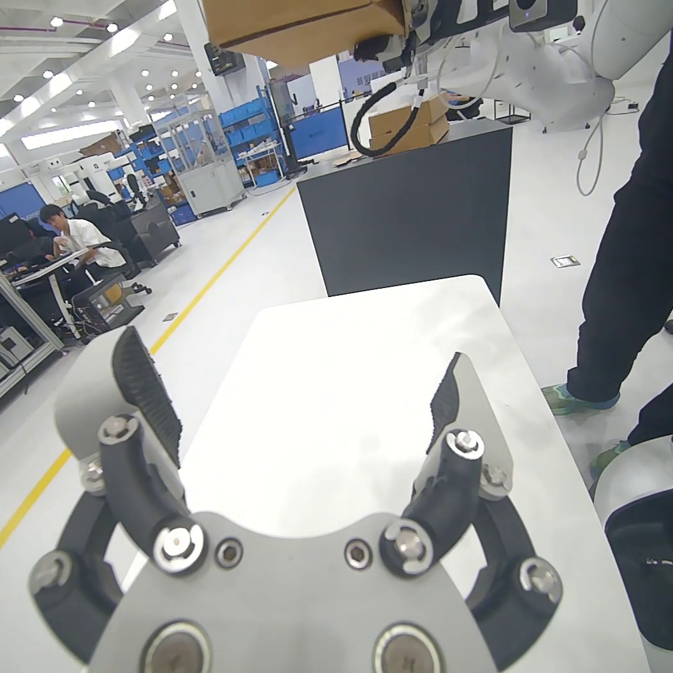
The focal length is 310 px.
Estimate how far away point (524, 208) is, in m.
2.41
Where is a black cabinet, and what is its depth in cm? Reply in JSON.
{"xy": [410, 210], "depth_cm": 112.7}
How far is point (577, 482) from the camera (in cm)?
34.0
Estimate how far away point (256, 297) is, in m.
2.53
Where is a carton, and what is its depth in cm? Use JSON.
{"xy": [307, 27], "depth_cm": 13.8}
